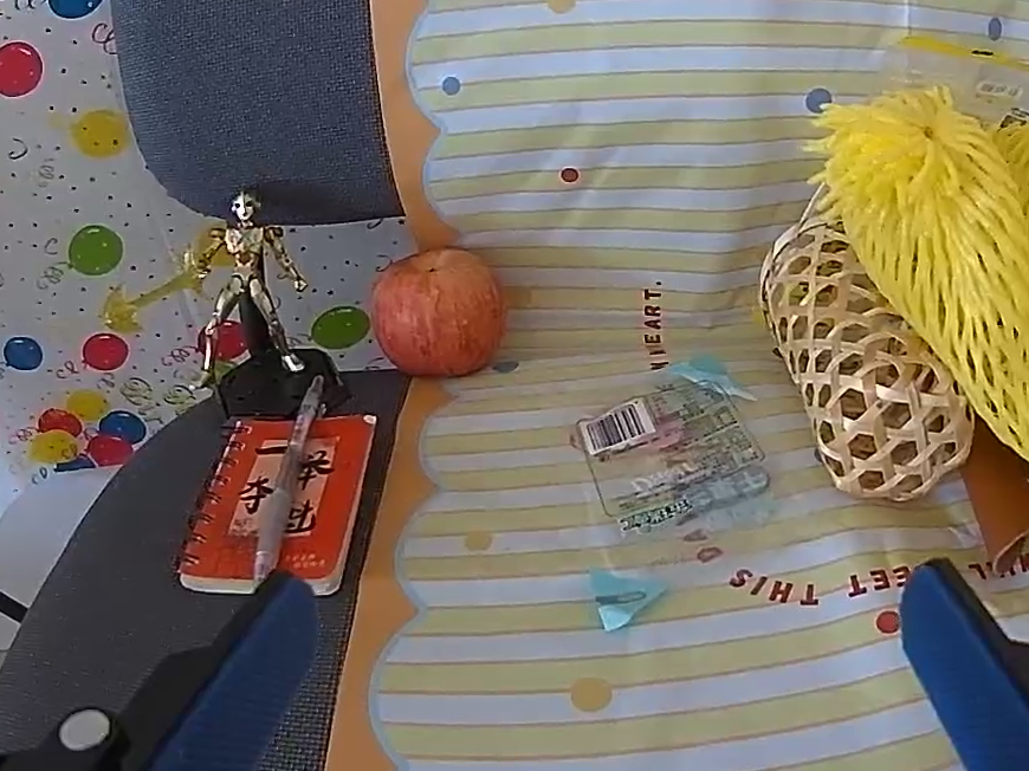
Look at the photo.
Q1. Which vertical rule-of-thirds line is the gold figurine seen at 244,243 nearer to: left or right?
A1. left

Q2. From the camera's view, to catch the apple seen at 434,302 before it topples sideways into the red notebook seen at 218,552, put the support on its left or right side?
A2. left

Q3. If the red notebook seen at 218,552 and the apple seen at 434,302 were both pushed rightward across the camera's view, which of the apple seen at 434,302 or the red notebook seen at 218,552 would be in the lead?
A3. the apple

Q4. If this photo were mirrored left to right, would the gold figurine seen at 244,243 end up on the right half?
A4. yes

